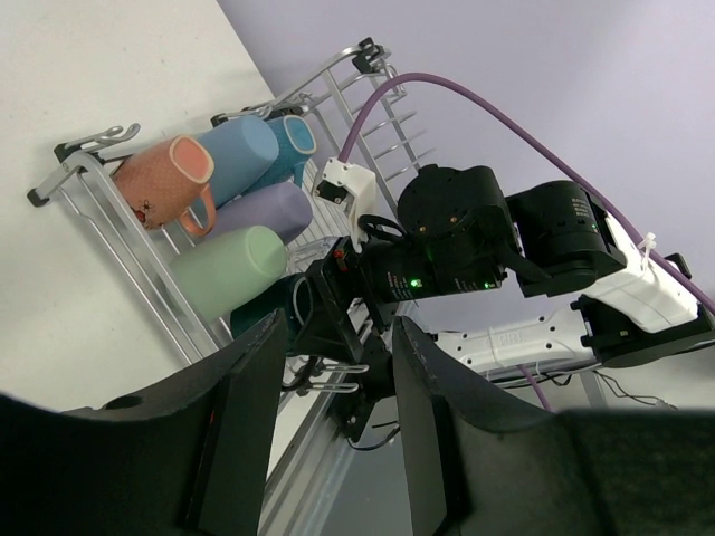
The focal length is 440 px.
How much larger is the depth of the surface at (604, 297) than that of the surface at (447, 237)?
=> 9.1 cm
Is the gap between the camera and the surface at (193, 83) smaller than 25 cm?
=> no
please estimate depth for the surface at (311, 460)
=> 56.2 cm
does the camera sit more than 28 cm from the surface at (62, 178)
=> yes
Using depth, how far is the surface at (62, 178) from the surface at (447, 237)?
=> 32.9 cm
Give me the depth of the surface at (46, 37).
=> 46.0 cm
